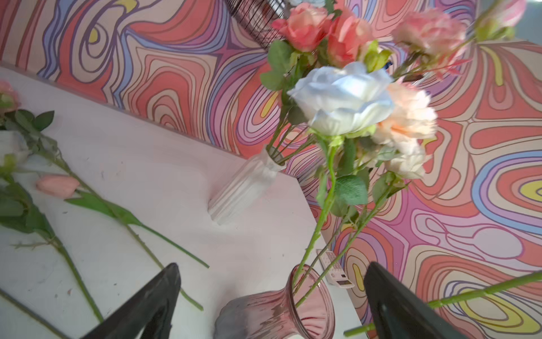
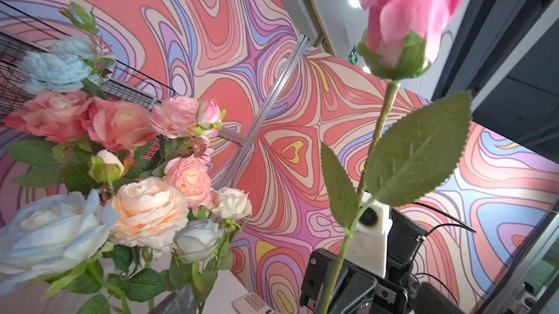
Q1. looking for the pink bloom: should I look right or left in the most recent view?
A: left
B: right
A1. A

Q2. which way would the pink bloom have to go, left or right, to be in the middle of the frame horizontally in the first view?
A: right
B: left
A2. A

